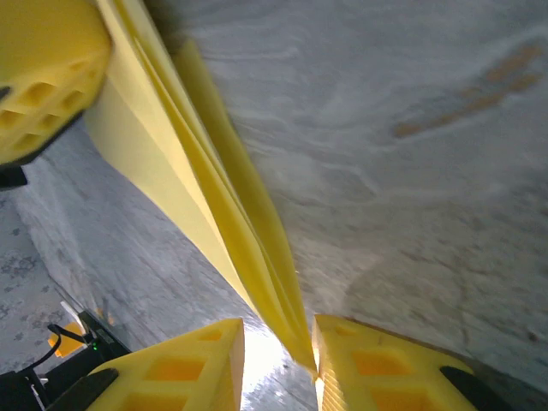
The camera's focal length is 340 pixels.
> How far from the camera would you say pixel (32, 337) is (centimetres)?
59.8 centimetres
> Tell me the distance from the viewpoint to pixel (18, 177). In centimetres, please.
15.7 centimetres
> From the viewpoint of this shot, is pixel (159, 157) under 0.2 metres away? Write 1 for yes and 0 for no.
1
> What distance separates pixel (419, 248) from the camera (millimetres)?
66 millimetres
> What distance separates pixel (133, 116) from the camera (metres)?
0.123 metres
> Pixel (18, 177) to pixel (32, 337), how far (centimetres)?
59.9 centimetres
